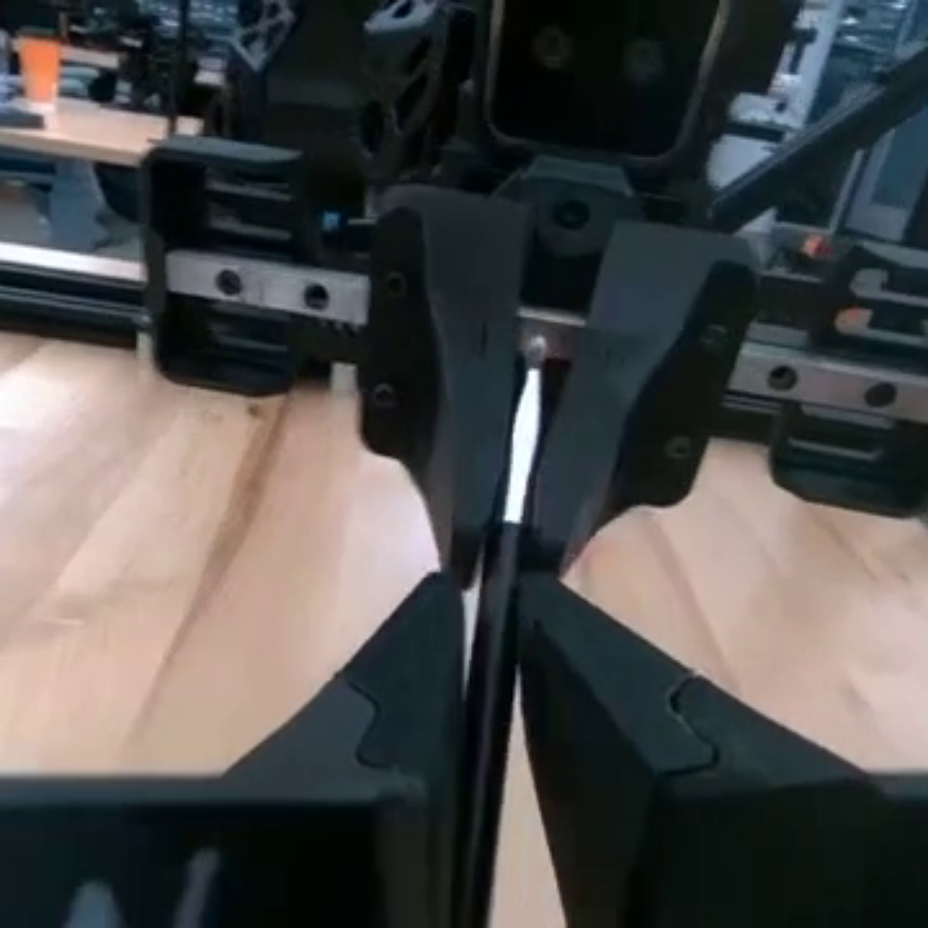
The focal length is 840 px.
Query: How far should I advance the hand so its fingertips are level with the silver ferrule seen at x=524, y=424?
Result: The along-axis distance from the fingertips to the silver ferrule seen at x=524, y=424 works out to 3.6 centimeters.
